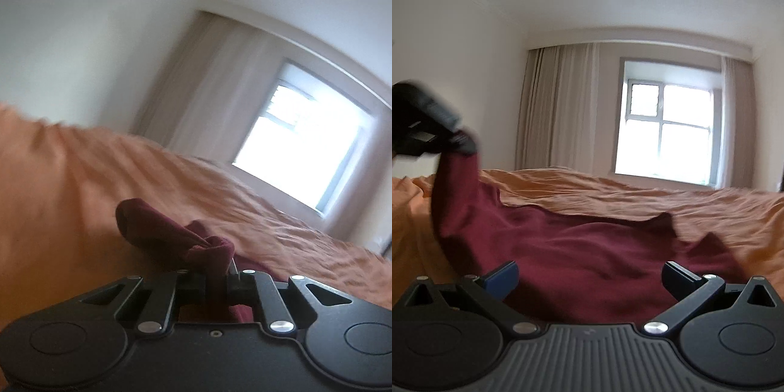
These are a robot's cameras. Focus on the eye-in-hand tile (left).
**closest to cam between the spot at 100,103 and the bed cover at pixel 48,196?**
The bed cover at pixel 48,196

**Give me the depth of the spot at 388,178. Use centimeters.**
About 204.5 centimeters

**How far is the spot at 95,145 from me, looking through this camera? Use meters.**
About 0.465 meters

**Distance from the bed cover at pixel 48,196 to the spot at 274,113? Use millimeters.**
About 3516 millimeters

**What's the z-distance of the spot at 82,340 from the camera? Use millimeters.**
About 49 millimeters

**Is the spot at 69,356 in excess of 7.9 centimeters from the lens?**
No

